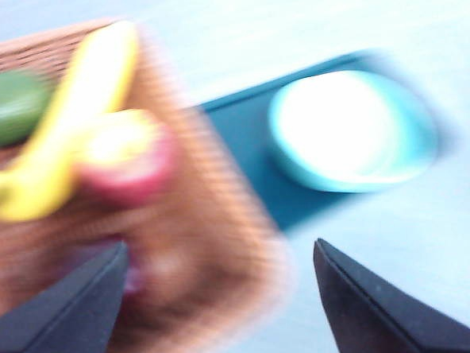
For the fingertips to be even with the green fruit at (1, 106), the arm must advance 0.180 meters.
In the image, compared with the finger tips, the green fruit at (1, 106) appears higher.
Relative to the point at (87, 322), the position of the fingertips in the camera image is higher.
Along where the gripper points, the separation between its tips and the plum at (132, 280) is 0.090 meters.
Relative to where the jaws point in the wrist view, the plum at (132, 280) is 0.083 meters down.
